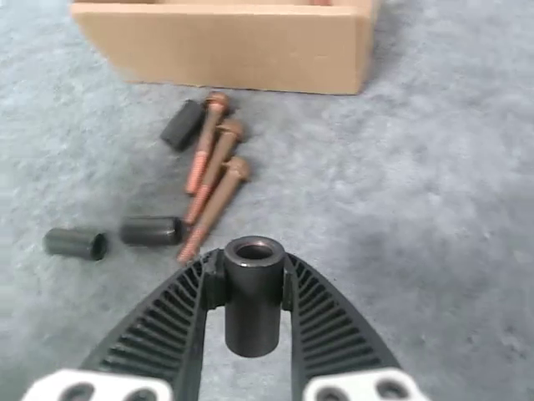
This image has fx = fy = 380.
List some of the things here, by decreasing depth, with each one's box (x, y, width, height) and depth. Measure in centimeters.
1. rusty metal bolt: [185, 92, 44, 103], 25.9 cm
2. rusty metal bolt: [184, 119, 60, 106], 24.7 cm
3. rusty metal bolt: [177, 156, 73, 107], 23.5 cm
4. cardboard box: [71, 0, 307, 94], 22.4 cm

